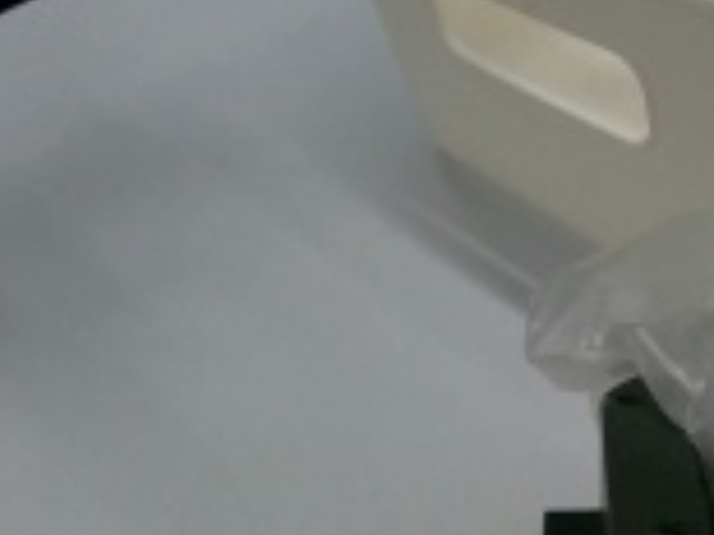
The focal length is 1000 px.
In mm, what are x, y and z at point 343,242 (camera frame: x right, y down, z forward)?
(-2, -7, 293)

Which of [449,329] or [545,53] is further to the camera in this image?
[545,53]

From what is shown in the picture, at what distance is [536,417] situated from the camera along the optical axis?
0.735 feet

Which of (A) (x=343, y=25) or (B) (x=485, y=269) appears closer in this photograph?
(B) (x=485, y=269)

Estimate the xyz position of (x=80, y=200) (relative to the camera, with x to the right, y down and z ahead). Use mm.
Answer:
(-84, -20, 349)

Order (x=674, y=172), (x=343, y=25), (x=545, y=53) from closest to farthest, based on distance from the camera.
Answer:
(x=674, y=172)
(x=545, y=53)
(x=343, y=25)

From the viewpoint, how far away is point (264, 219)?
12.31 inches

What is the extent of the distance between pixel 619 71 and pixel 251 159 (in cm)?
12.0

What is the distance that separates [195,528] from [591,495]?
0.296 feet

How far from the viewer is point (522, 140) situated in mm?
243

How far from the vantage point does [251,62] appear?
38.5 cm

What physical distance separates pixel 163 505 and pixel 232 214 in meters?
0.10

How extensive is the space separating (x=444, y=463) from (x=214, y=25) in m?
0.24

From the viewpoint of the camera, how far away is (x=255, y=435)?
24.9cm

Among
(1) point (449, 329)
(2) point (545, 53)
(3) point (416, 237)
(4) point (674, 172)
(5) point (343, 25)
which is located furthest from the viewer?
(5) point (343, 25)

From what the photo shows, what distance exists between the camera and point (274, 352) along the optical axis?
269 mm

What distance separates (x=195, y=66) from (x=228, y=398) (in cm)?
16.9

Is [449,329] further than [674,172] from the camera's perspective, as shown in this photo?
Yes

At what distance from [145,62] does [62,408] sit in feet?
0.56

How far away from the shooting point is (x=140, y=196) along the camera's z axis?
0.34m

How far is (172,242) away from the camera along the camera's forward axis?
1.041 ft

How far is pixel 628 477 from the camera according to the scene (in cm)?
8.2

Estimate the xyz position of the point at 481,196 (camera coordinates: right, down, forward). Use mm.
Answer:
(36, -20, 289)
